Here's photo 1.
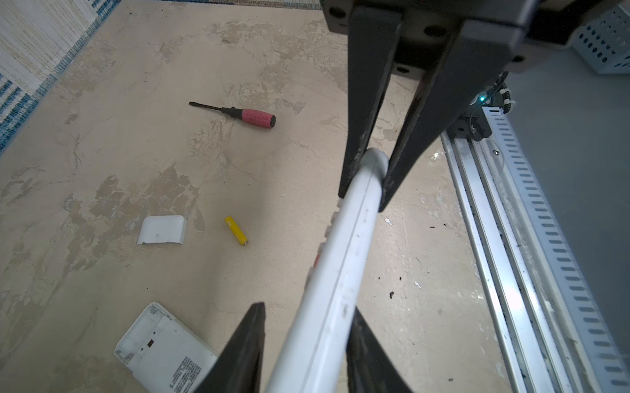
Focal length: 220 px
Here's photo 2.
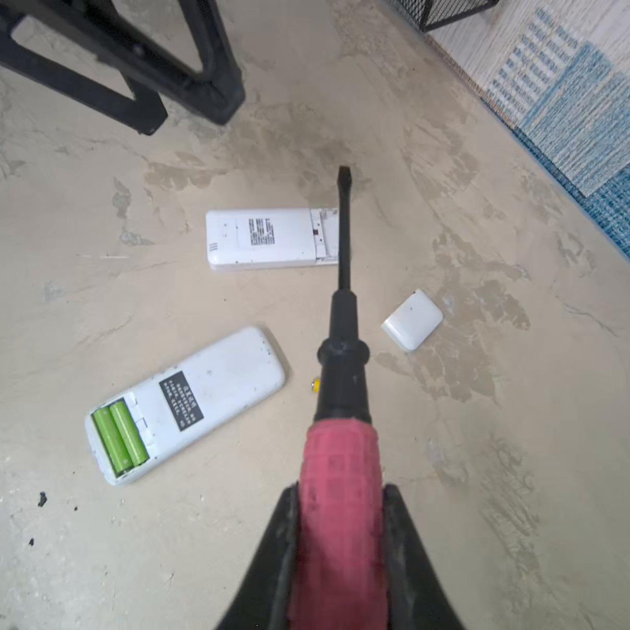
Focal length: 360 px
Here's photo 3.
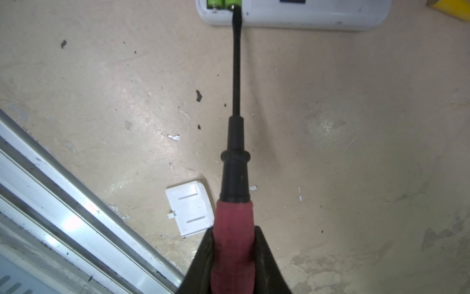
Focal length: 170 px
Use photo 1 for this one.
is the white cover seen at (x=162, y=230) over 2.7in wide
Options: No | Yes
No
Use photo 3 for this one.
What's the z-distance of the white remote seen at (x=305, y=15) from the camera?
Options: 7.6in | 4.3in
4.3in
